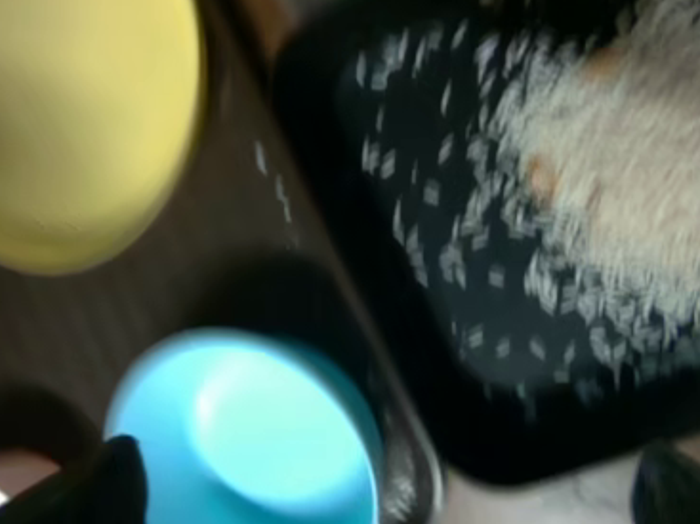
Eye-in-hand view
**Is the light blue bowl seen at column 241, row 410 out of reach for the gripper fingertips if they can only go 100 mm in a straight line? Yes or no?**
yes

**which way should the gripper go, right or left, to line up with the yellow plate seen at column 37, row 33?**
left

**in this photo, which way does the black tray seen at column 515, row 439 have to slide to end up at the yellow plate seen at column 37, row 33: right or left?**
left

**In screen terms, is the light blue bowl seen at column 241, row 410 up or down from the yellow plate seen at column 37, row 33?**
down

